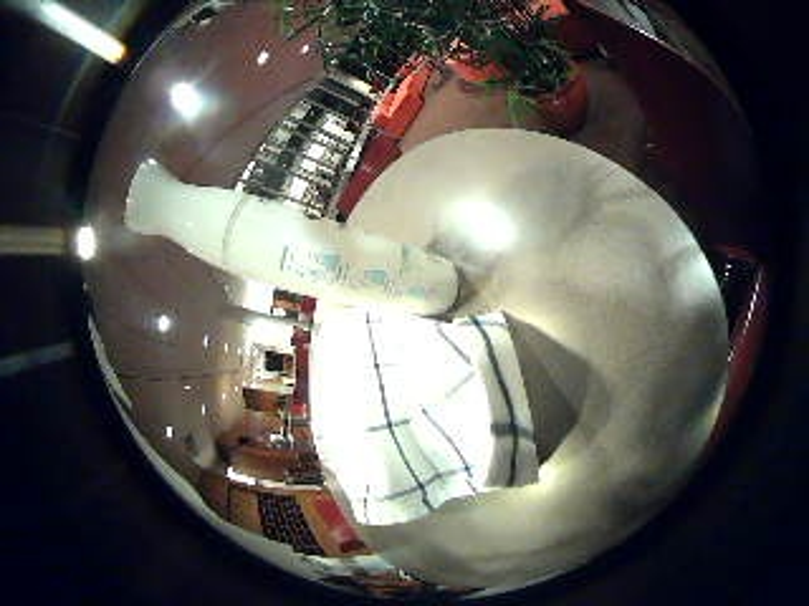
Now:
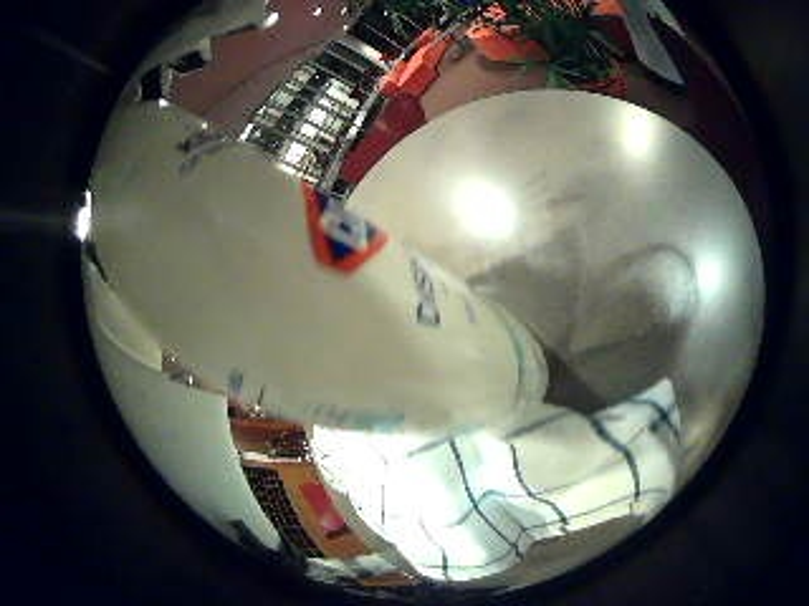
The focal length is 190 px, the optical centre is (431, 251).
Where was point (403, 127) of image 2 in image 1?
[378, 165]
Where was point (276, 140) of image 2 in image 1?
[279, 176]
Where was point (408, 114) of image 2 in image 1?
[386, 153]
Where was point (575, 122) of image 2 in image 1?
[455, 158]
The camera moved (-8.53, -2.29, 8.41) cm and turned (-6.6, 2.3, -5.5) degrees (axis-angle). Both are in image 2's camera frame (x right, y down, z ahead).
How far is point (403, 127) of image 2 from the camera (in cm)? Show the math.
Match in image 1: (378, 165)
Lens distortion: too large to triangulate
Estimated depth ≈ 57.3 cm
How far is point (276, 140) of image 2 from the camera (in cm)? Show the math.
Match in image 1: (279, 176)
Lens distortion: too large to triangulate
Estimated depth ≈ 315.5 cm
